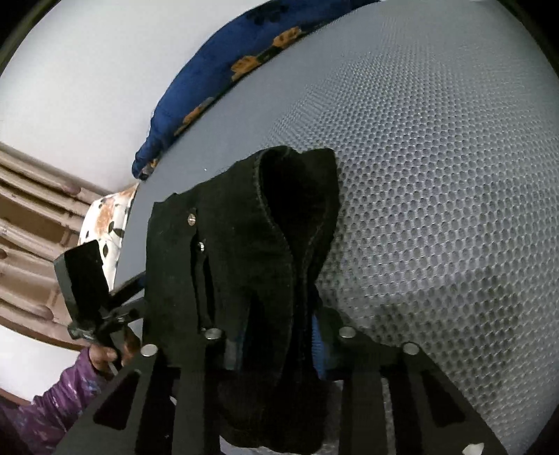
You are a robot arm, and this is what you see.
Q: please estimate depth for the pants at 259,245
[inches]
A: 4 in
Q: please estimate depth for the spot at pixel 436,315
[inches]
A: 3 in
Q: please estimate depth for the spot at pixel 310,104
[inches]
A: 7 in
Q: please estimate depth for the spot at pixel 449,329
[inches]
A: 3 in
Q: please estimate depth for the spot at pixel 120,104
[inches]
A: 17 in
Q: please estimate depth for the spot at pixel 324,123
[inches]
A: 6 in
